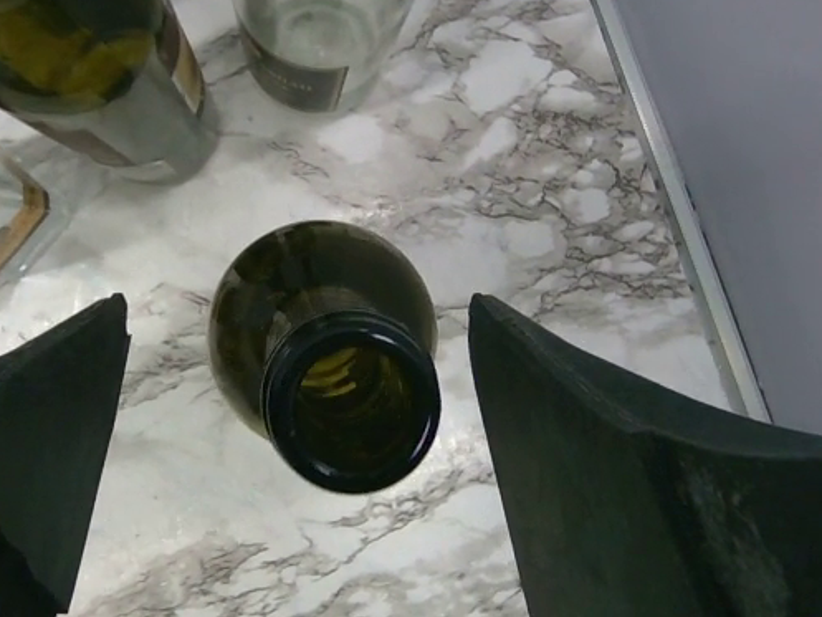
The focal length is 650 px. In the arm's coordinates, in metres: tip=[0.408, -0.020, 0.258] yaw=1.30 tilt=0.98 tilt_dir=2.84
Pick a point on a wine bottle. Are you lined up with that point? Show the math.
Wine bottle: at (48, 12)
Going straight down, the gripper lands at: (295, 312)
Offset right in the image ≈ -0.070 m
Offset up in the image ≈ 0.085 m
Image right, in the arm's axes = (cos(yaw), sin(yaw)) = (cos(1.30), sin(1.30)) = (0.267, 0.964)
Image up, in the arm's axes = (-sin(yaw), cos(yaw)) = (-0.964, 0.267)
Move = offset right × image right + offset up × image up = -0.070 × (0.267, 0.964) + 0.085 × (-0.964, 0.267) = (-0.101, -0.045) m
Target = tip + move = (0.408, -0.020) + (-0.101, -0.045) = (0.307, -0.065) m
Distance to move = √((-0.101)² + (-0.045)²) = 0.111 m
Lined up (within 0.02 m)? 0.111 ≥ 0.02, so no
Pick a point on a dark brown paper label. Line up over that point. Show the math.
Dark brown paper label: at (306, 90)
Going straight down, the gripper lands at: (295, 312)
Offset right in the image ≈ 0.005 m
Offset up in the image ≈ 0.106 m
Image right, in the arm's axes = (cos(yaw), sin(yaw)) = (cos(1.30), sin(1.30)) = (0.267, 0.964)
Image up, in the arm's axes = (-sin(yaw), cos(yaw)) = (-0.964, 0.267)
Move = offset right × image right + offset up × image up = 0.005 × (0.267, 0.964) + 0.106 × (-0.964, 0.267) = (-0.101, 0.033) m
Target = tip + move = (0.408, -0.020) + (-0.101, 0.033) = (0.307, 0.013) m
Distance to move = √((-0.101)² + 0.033²) = 0.106 m
Lined up before the move (within 0.02 m)? 0.106 ≥ 0.02, so no
